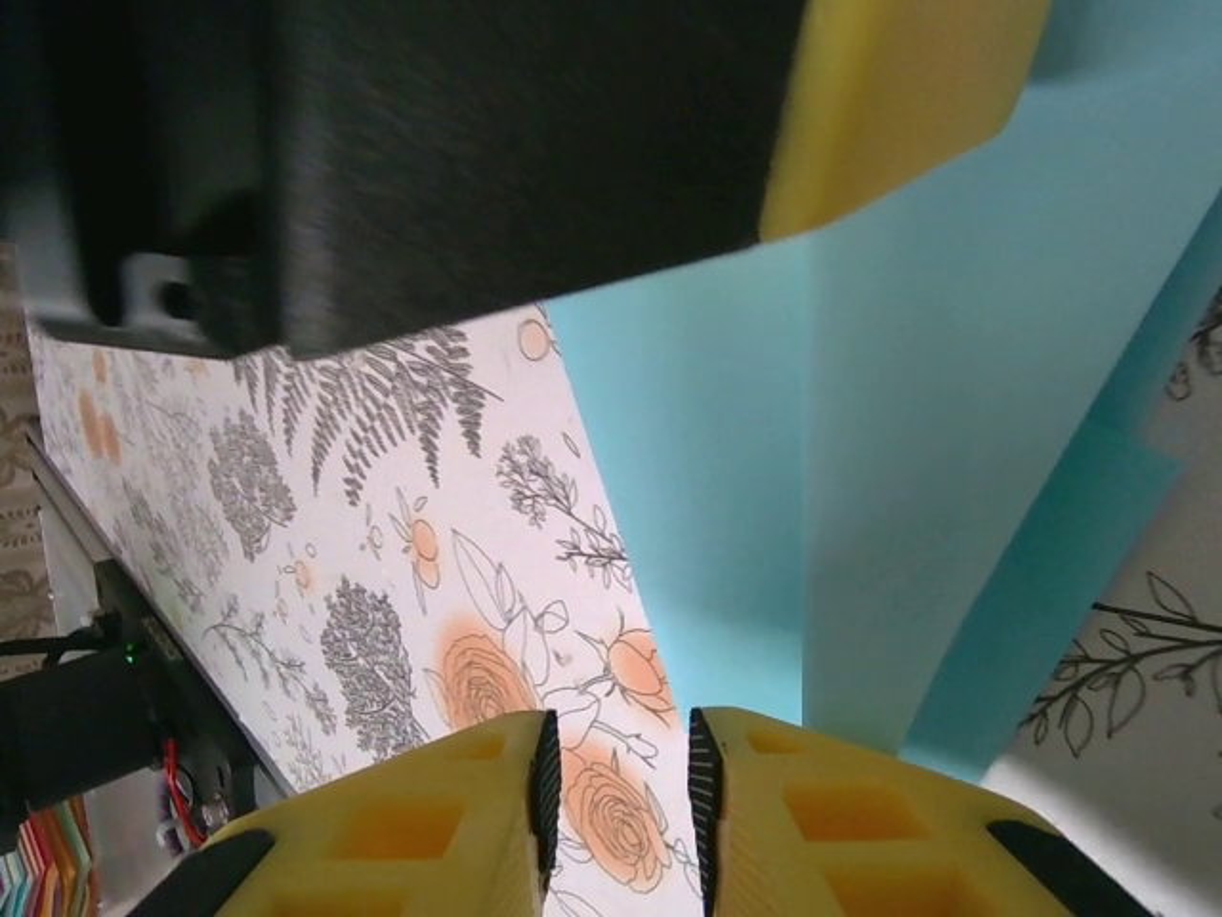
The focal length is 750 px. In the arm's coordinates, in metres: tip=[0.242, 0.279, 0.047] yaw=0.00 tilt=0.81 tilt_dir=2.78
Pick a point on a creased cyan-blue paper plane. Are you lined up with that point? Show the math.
Creased cyan-blue paper plane: at (961, 316)
Where the gripper would land, going straight down: (769, 658)
Error right in the picture: about 0.026 m
Error up in the picture: about 0.052 m
Picture right, in the arm's axes = (cos(yaw), sin(yaw)) = (cos(0.00), sin(0.00)) = (1.000, 0.000)
Picture up, in the arm's axes = (-sin(yaw), cos(yaw)) = (0.000, 1.000)
Move = error right * picture right + error up * picture up = 0.026 * (1.000, 0.000) + 0.052 * (0.000, 1.000) = (0.026, 0.052) m
Goal = tip + move = (0.242, 0.279) + (0.026, 0.052) = (0.268, 0.331) m
Distance to move = sqrt(0.026^2 + 0.052^2) = 0.058 m
Lined up (within 0.02 m)? 0.058 >= 0.02, so no
